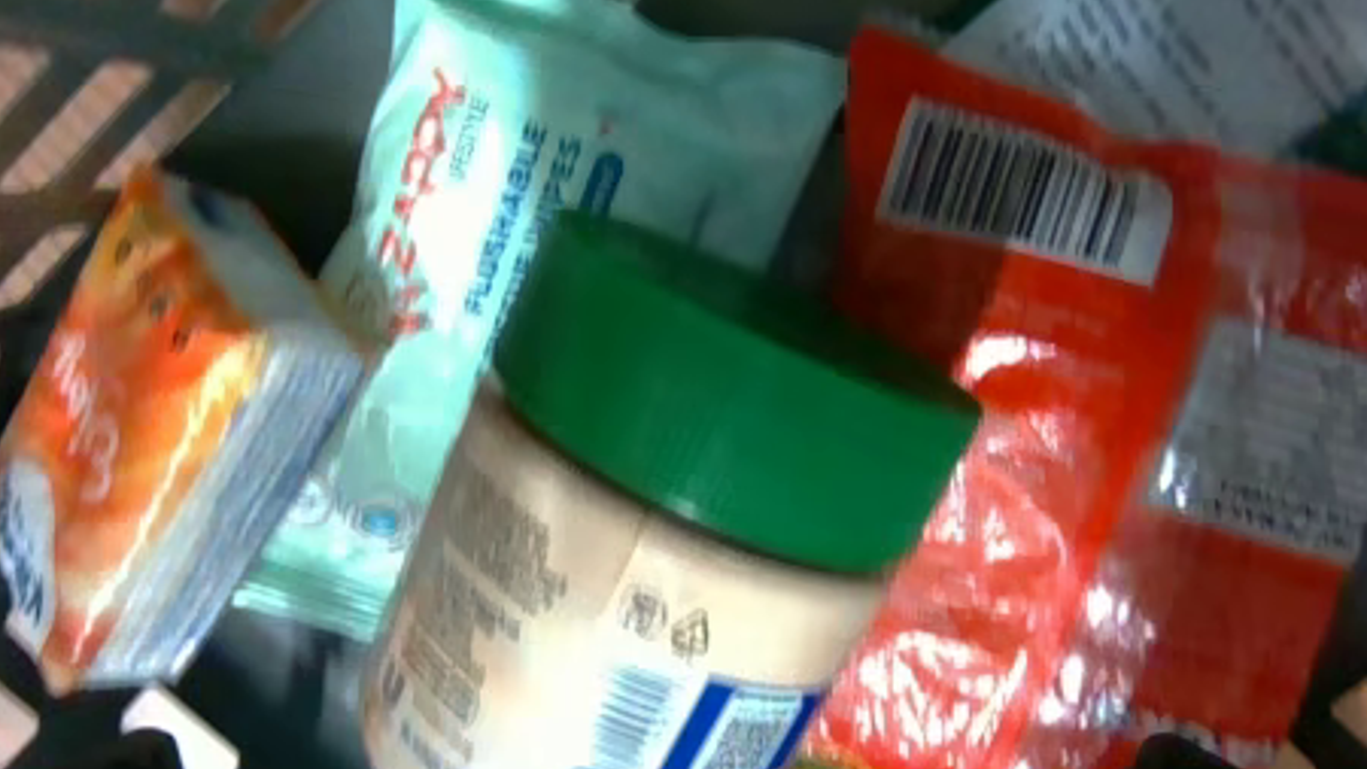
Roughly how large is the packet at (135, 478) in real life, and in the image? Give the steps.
Physical span ≈ 7.9 cm
Opposite edges: (40, 656), (269, 231)
Span in pixels = √((269 − 40)² + (656 − 231)²) = 483 px
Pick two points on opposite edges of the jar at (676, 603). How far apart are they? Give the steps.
Physical span ≈ 5.6 cm
Opposite edges: (439, 492), (832, 677)
Span in pixels = √((832 − 439)² + (677 − 492)²) = 434 px
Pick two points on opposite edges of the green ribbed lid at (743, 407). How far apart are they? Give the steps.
Physical span ≈ 5.9 cm
Opposite edges: (514, 301), (936, 496)
Span in pixels = √((936 − 514)² + (496 − 301)²) = 465 px
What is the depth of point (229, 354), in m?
0.142
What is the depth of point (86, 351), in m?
0.157
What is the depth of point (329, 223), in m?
0.181
